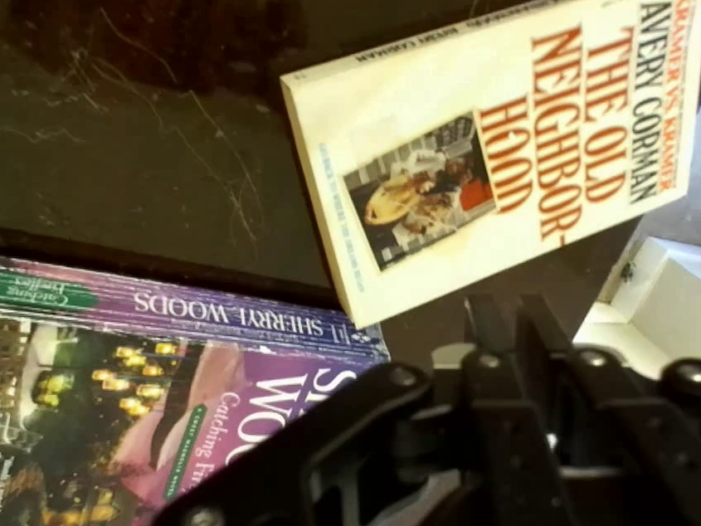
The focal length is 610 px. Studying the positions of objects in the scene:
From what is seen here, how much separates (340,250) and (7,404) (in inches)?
4.95

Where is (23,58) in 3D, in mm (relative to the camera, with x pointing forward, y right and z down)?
(192, -98, -62)

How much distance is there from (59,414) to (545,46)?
0.22 metres

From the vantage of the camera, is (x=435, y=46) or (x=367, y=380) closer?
(x=367, y=380)

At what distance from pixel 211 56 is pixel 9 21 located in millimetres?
57

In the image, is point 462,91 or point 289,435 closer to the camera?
point 289,435

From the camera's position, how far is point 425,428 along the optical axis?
11.9 cm

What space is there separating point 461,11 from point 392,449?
6.81 inches

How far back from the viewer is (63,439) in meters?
0.23

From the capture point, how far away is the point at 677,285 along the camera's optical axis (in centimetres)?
157.5

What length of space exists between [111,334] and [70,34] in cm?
9.7

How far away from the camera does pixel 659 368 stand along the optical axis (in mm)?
1499

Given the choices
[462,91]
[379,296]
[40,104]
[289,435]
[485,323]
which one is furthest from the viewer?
[379,296]

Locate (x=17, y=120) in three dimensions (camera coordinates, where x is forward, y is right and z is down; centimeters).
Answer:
(20.1, -10.4, -4.5)

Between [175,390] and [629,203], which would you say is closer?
[175,390]

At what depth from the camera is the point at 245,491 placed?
0.09m

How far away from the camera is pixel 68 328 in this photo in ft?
0.69

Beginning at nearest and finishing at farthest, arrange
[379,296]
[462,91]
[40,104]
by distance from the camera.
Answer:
[40,104] → [462,91] → [379,296]

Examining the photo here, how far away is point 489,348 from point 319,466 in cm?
5.3

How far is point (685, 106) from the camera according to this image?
25.9 centimetres

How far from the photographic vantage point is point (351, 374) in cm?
26.1

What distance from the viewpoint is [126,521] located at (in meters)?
0.26

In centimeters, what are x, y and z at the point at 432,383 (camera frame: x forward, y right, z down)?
(12.6, 1.7, 2.5)
